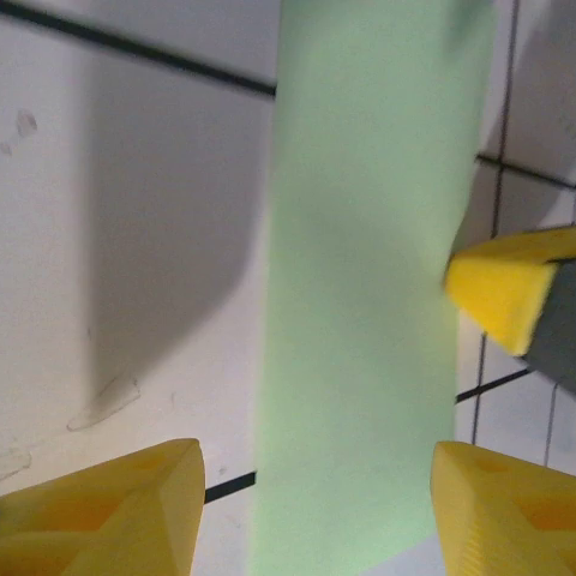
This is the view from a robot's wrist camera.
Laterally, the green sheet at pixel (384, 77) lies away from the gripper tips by 2.1 centimeters right.
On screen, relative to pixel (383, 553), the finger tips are higher.
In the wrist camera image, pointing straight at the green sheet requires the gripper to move up.
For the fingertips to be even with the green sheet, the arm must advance 8.9 centimeters.
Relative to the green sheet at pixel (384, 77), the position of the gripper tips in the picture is lower.
